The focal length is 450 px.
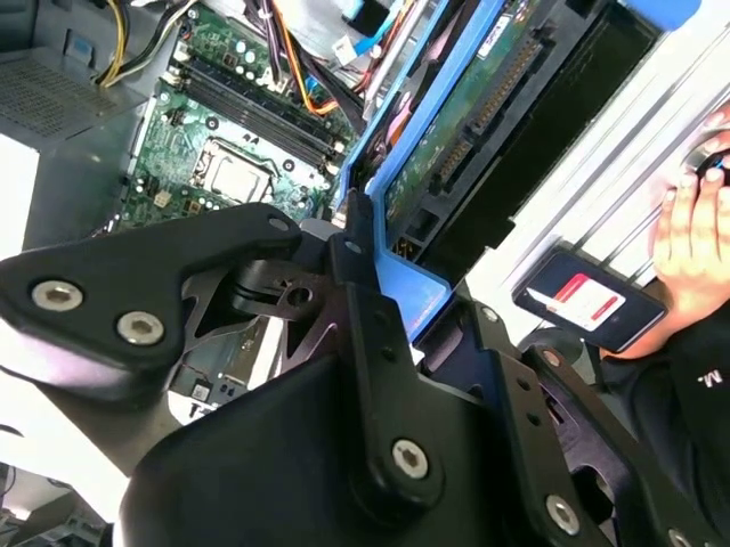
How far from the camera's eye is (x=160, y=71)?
1.253 ft

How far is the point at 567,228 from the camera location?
0.45 m

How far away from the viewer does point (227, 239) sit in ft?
0.31

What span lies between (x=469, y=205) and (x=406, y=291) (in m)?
0.03

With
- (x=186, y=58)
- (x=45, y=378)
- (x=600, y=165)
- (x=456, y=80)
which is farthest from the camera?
(x=600, y=165)

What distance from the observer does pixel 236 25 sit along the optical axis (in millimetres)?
359

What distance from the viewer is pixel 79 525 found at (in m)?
1.87

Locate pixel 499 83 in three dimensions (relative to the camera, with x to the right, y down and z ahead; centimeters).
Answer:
(3.4, -4.7, 11.2)

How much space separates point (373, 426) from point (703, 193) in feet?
1.49

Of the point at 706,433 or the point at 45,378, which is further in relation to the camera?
the point at 706,433

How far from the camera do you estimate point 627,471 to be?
0.09m

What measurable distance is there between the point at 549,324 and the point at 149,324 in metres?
0.52

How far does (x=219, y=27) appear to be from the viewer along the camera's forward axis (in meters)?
0.35

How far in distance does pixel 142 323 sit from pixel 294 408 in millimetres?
26

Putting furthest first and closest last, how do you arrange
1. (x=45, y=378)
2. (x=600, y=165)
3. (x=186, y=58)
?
(x=600, y=165) > (x=186, y=58) > (x=45, y=378)

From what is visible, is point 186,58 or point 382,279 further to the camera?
point 186,58

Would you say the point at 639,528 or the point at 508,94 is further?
the point at 508,94

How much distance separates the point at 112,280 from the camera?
0.233 feet

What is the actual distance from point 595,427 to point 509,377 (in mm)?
25

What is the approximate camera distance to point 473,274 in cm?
48.7

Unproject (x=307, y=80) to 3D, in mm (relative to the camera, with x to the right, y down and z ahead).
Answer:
(-42, -141, 332)

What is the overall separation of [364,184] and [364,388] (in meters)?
0.14

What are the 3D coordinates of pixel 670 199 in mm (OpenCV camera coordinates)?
(291, -67, 424)
